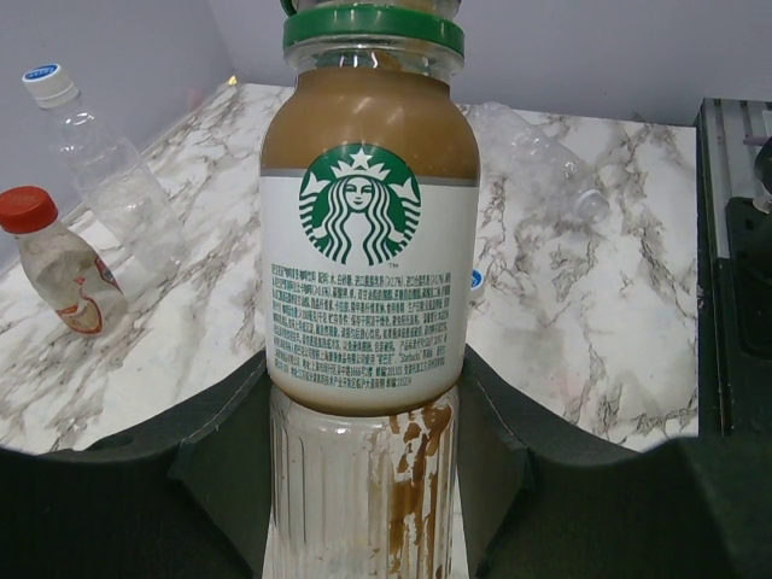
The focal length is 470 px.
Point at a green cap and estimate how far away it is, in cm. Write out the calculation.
Location: (357, 18)
Endpoints: (285, 25), (462, 32)
Size in the image = sqrt((462 - 285)^2 + (32 - 25)^2) = 177 px
Real size: about 3.7 cm
Depth = focal length * real size / size in the image = 470 * 3.7 / 177 = 9.8 cm
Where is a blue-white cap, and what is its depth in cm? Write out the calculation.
Location: (50, 83)
Endpoints: (37, 66), (62, 103)
Size in the image = sqrt((62 - 37)^2 + (103 - 66)^2) = 45 px
Real size: about 3.6 cm
Depth = focal length * real size / size in the image = 470 * 3.6 / 45 = 37.6 cm
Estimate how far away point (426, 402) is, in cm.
10.7
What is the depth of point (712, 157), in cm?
54.9
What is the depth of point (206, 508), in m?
0.080
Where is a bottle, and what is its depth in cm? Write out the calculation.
Location: (116, 186)
Endpoints: (36, 68), (175, 271)
Size in the image = sqrt((175 - 36)^2 + (271 - 68)^2) = 246 px
Real size: about 21.6 cm
Depth = focal length * real size / size in the image = 470 * 21.6 / 246 = 41.3 cm
